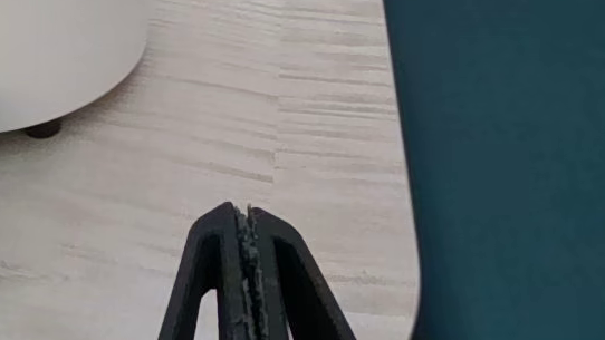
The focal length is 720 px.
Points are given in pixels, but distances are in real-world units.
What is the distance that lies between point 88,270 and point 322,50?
0.740 feet

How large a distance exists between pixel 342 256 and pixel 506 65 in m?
0.725

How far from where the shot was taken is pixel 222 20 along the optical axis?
478 mm

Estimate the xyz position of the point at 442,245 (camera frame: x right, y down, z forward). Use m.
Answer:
(0.131, 0.076, 0.726)

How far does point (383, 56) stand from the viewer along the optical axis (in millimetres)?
469

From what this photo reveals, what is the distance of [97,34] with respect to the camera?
0.350 m

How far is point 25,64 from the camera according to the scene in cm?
32.5

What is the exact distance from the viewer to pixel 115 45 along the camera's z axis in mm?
367

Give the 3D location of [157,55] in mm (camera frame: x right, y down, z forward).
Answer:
(-88, -69, 437)

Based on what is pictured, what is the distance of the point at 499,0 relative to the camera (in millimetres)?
1127

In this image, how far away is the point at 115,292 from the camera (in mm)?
294

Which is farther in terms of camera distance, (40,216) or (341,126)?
(341,126)

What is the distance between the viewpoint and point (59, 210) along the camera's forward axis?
0.325 m

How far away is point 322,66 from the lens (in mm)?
452

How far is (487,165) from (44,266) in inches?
24.39

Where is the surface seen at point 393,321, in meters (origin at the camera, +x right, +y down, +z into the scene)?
(0.037, 0.064, 0.308)

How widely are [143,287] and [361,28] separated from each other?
0.850 feet

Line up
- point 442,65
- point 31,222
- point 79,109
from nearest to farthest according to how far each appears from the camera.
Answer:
point 31,222
point 79,109
point 442,65

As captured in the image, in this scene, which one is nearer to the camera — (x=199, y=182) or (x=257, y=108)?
(x=199, y=182)

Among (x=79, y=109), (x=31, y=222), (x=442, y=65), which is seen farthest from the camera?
(x=442, y=65)

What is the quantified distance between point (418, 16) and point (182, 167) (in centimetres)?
76.8

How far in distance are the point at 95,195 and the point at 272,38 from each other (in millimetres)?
180
